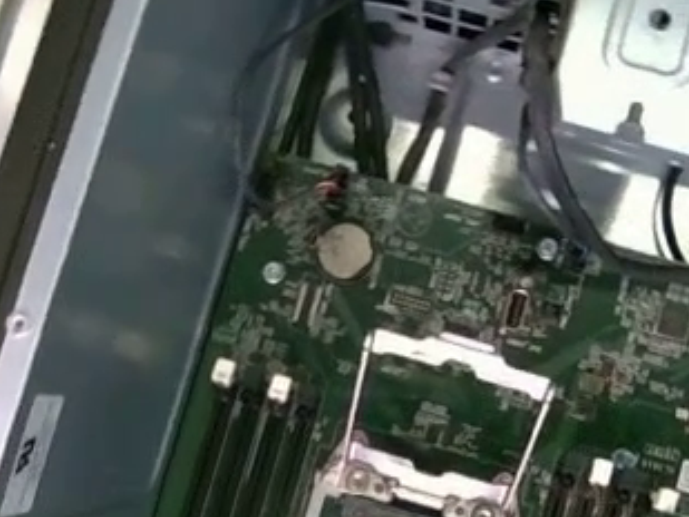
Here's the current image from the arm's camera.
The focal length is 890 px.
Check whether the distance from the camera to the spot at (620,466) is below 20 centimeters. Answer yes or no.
No

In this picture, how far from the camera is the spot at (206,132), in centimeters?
28.3 centimeters

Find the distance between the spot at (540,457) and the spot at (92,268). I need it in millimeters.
171 millimeters

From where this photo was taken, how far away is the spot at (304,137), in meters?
0.354 meters

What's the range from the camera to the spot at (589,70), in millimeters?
250 millimeters

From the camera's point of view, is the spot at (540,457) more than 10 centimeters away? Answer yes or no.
Yes

